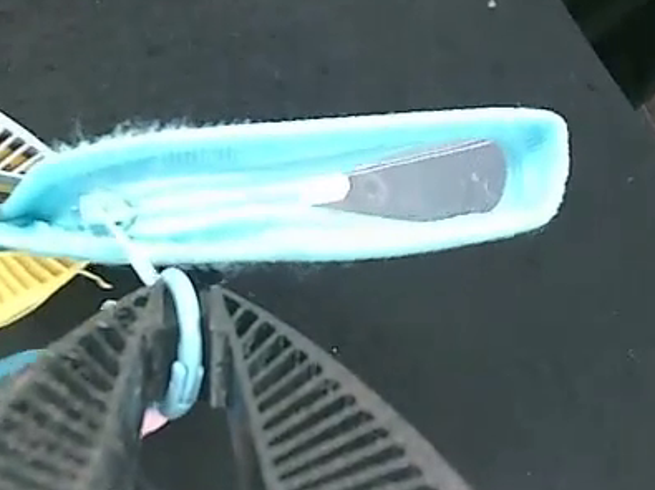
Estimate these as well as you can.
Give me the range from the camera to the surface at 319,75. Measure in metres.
0.408 metres.

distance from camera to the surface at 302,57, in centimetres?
40.7 centimetres.

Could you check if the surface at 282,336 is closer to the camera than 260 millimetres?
Yep.

